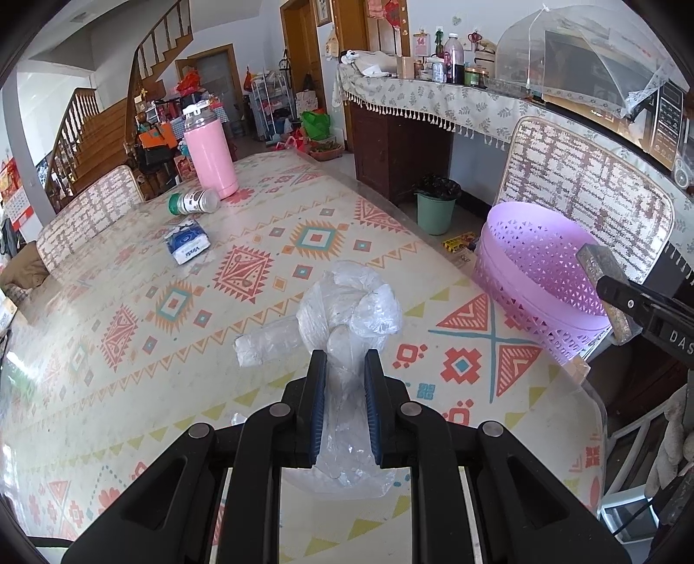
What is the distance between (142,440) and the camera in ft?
0.497

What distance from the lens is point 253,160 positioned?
56.3 centimetres

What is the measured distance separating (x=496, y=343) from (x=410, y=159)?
1476mm

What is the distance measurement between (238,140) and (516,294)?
448.7cm

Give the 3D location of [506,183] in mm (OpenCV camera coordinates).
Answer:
(376, -244, 506)

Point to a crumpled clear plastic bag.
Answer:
[351,304]

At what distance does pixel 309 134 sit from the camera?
100.36 inches

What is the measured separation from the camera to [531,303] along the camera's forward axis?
20.0 cm

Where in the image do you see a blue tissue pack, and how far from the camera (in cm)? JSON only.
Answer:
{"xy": [187, 241], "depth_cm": 30.1}

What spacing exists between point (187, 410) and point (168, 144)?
9.102 ft

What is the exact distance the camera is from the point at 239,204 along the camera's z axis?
15.82 inches

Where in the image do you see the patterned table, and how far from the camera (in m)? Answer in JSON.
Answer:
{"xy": [130, 282], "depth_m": 0.300}

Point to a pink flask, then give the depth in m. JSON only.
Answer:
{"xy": [211, 152], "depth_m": 0.361}

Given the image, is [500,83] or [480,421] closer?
[480,421]

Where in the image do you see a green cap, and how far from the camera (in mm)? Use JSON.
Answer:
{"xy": [175, 204], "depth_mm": 384}

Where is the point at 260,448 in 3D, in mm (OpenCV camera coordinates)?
(-22, 40, 56)

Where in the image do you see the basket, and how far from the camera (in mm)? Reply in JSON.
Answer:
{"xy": [534, 269], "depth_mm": 358}

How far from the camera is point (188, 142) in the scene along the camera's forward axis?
1.109 ft

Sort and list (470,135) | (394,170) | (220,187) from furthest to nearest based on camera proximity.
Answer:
1. (394,170)
2. (470,135)
3. (220,187)

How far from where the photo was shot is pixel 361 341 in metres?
0.115

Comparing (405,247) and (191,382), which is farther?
(405,247)

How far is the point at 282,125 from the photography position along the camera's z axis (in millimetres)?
3208

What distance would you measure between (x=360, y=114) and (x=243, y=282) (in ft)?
4.796
